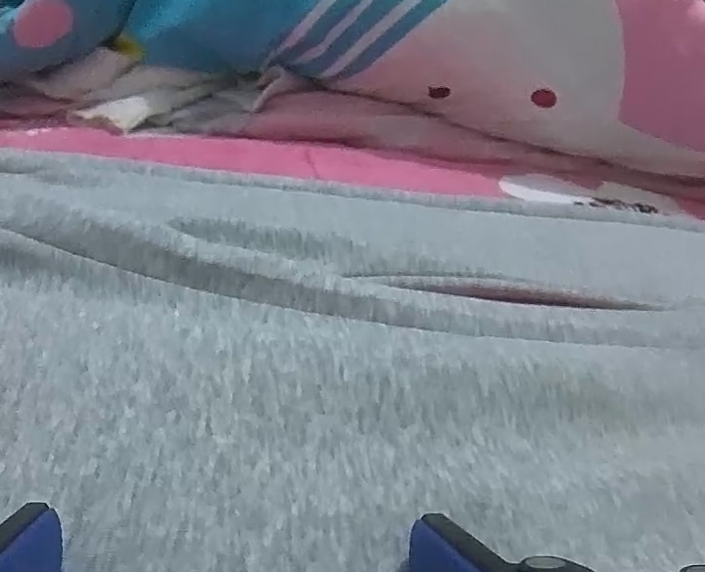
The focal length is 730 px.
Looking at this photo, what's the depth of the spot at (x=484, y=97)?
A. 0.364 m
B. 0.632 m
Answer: B
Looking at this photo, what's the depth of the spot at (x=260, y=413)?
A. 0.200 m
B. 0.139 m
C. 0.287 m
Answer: A
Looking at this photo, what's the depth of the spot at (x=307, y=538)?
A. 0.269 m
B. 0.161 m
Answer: B
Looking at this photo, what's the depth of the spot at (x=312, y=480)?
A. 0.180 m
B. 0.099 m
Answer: A
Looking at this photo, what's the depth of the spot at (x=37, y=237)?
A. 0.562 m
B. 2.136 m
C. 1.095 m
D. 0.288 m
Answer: D
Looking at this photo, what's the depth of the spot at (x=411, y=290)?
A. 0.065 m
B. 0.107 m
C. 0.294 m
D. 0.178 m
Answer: C
